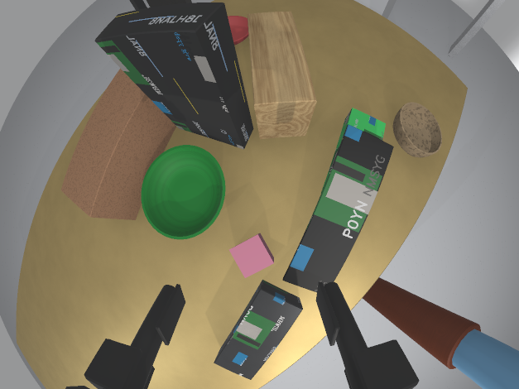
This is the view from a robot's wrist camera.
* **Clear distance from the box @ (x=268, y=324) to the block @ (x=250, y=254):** 1.5 centimeters
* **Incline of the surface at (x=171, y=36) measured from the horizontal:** 89 degrees
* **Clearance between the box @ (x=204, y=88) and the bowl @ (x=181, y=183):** 2.0 centimeters
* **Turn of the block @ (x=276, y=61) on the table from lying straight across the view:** 85 degrees
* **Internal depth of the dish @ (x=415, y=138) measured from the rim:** 2.1 centimeters
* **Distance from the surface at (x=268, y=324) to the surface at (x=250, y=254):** 7.2 centimeters
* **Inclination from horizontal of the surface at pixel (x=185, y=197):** 0 degrees
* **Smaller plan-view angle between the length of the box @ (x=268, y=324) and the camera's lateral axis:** 61 degrees
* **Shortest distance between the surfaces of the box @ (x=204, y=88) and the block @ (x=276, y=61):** 0.6 centimeters
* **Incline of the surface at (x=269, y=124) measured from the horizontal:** 90 degrees
